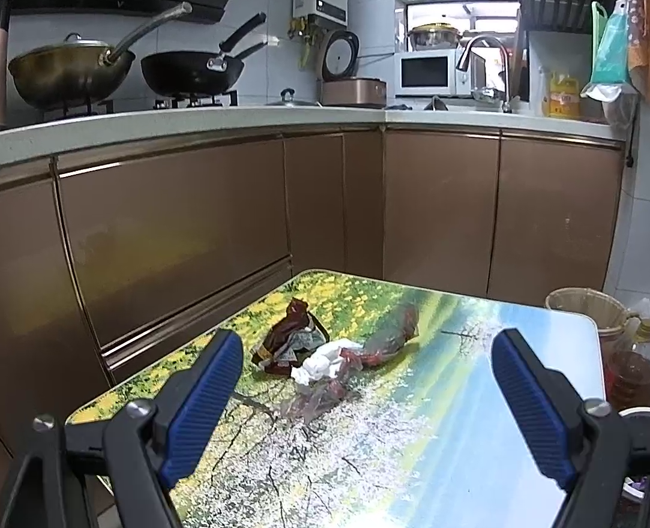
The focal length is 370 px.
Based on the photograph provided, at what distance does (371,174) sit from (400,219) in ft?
0.753

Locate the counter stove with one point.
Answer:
(83,110)

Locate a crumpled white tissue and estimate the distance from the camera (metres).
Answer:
(326, 363), 0.437 metres

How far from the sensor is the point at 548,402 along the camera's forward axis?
0.236 ft

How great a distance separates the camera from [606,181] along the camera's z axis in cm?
93.9

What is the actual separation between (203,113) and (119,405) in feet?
1.721

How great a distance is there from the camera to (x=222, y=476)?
1.028 feet

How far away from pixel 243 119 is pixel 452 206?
0.857 metres

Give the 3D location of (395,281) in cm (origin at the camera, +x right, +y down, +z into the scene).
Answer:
(29.6, 7.6, 152.9)

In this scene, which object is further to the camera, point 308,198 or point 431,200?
point 431,200

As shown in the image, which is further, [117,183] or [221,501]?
[117,183]

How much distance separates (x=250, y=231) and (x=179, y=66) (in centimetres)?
48.2

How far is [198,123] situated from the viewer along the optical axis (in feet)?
2.083

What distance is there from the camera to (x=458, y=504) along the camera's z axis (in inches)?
10.46

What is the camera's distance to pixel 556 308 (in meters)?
0.929

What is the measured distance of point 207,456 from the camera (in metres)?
0.338

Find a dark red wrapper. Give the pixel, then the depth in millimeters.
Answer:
[287, 338], 470 millimeters

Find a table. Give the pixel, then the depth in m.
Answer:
(434, 476), 0.302 m

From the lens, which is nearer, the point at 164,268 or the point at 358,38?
the point at 164,268

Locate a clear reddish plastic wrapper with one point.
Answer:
(392, 342)

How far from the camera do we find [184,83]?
862 mm

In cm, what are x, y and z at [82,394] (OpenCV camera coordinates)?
(-43.1, 23.6, 51.7)
